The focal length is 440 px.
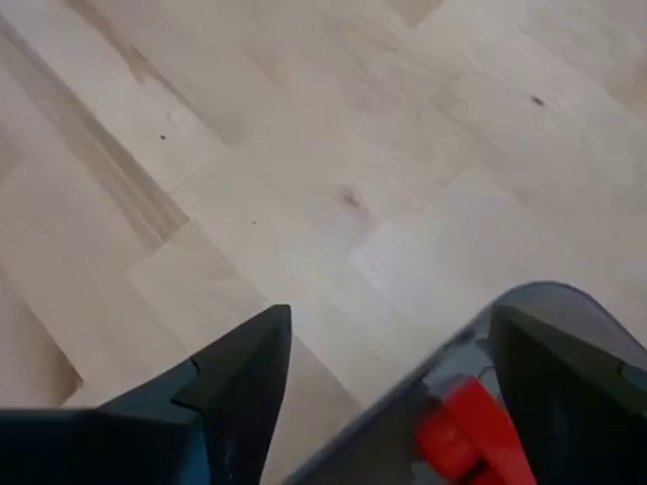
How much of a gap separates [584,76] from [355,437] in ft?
0.844

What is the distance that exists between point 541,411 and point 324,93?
0.781 feet

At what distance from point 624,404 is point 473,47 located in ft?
0.897

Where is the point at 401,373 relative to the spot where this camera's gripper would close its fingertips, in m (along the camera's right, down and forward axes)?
(0.023, 0.049, 0.116)

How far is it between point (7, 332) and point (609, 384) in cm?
28.5

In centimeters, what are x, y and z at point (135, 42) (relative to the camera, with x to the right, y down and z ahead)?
(-12.5, -13.3, 29.9)

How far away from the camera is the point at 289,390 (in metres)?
0.227

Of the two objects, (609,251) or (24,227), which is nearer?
(609,251)

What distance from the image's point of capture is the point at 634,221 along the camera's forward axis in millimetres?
237

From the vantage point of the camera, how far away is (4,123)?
287 millimetres

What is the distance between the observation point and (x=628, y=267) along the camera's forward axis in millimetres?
230

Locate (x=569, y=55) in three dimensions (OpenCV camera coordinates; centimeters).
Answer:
(15.9, -12.1, 27.3)

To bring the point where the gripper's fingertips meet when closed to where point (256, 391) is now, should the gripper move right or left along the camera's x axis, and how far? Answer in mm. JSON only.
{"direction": "left", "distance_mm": 29}

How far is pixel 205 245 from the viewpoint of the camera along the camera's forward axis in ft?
0.832

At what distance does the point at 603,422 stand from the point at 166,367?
217 millimetres

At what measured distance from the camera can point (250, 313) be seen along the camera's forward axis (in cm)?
24.0

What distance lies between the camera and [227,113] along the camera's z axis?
0.278 metres

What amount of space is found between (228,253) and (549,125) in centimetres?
20.6

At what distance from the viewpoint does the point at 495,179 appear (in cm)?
25.2

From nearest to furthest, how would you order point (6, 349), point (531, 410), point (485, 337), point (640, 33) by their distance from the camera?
point (531, 410) < point (485, 337) < point (6, 349) < point (640, 33)

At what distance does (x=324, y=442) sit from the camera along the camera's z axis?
0.218 m

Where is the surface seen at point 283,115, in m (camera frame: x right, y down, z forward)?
(-0.024, -0.079, 0.275)

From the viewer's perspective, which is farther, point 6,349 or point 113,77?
point 113,77

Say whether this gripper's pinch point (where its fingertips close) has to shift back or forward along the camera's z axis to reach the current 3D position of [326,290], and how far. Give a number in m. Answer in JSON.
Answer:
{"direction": "forward", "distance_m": 0.133}

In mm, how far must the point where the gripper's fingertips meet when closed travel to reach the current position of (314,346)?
131

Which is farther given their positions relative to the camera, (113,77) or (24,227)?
(113,77)

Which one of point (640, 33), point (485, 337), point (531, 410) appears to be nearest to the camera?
point (531, 410)
